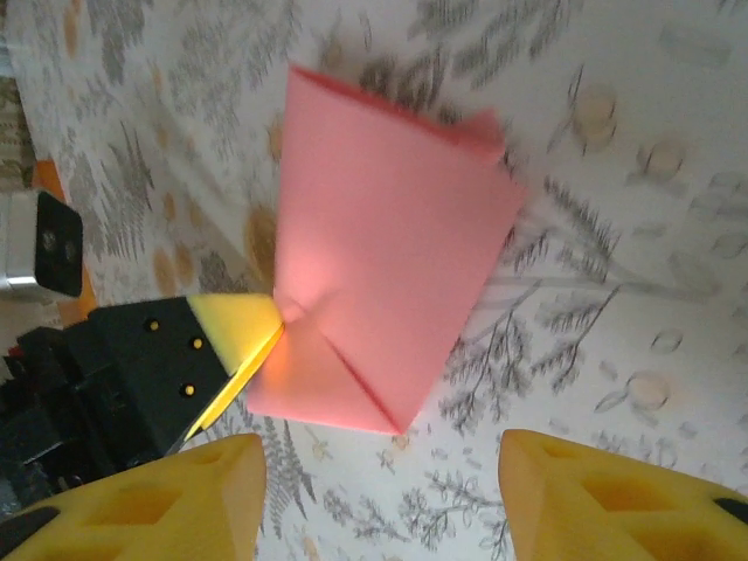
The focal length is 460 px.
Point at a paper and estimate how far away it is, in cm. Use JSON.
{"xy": [399, 205], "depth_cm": 15.1}
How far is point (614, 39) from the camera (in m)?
0.10
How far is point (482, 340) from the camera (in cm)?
14.4
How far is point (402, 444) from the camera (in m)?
0.18
